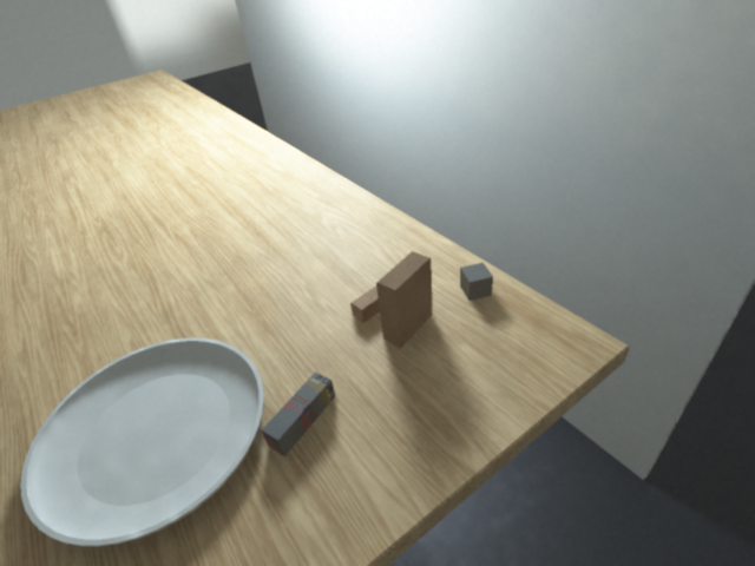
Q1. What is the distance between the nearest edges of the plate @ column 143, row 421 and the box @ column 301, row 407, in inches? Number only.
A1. 0.3

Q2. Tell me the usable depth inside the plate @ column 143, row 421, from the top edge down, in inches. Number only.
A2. 0.7

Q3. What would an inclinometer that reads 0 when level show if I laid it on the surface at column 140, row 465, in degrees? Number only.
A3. 0

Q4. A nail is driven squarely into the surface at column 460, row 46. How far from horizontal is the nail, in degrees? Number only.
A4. 0

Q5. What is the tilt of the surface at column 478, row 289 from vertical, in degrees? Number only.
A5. 0

